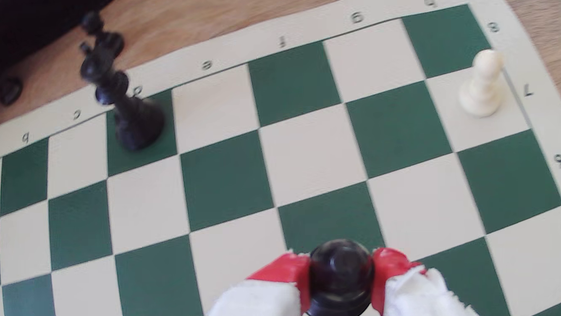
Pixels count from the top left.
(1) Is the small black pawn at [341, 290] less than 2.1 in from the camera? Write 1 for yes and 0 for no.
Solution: 0
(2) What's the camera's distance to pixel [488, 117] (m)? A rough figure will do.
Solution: 0.20 m
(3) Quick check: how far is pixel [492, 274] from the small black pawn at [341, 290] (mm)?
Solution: 89 mm
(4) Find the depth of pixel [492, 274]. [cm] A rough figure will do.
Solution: 18 cm
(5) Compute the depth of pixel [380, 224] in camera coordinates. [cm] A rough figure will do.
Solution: 19 cm
